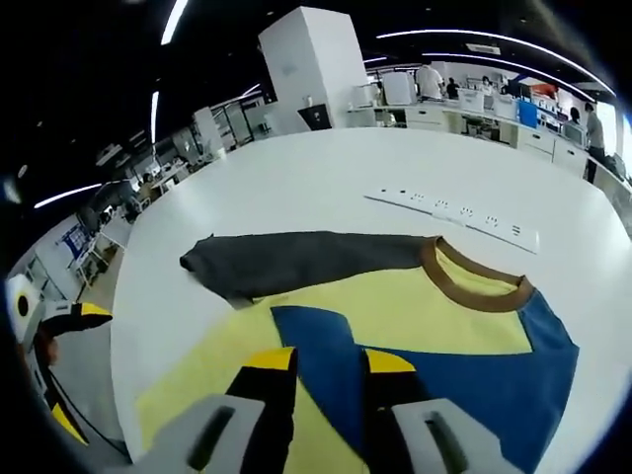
Need the camera-distance difference: the white power strip at (x=448, y=209) minus the brown collar at (x=475, y=281). (Unit: centimeters) 9.8 centimetres
Identify whichever of the grey sleeve at (x=296, y=261) and the surface at (x=444, y=342) lies farther from the camera. the grey sleeve at (x=296, y=261)
Range to the blue sleeve at (x=434, y=365)? (Unit: centimeters) 13.0 centimetres
Now find how far the white power strip at (x=448, y=209) is from the brown collar at (x=475, y=281). (Unit: centimeters) 14.1 centimetres
